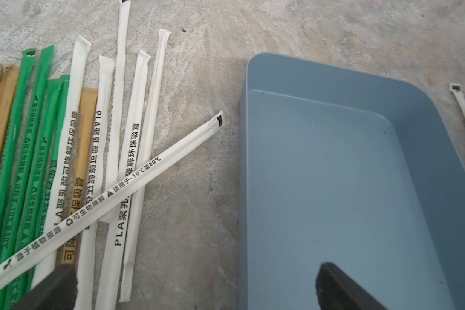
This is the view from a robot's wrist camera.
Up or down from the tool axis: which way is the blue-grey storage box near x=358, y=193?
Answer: down
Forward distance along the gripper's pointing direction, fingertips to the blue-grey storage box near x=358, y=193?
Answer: ~10.4 centimeters
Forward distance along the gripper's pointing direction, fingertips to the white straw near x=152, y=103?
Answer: ~14.8 centimeters
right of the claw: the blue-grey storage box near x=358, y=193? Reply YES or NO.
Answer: YES
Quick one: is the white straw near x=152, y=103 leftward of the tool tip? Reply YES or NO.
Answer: YES
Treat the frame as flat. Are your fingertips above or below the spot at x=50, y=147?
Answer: below
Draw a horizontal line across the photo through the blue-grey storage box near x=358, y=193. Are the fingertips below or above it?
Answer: below
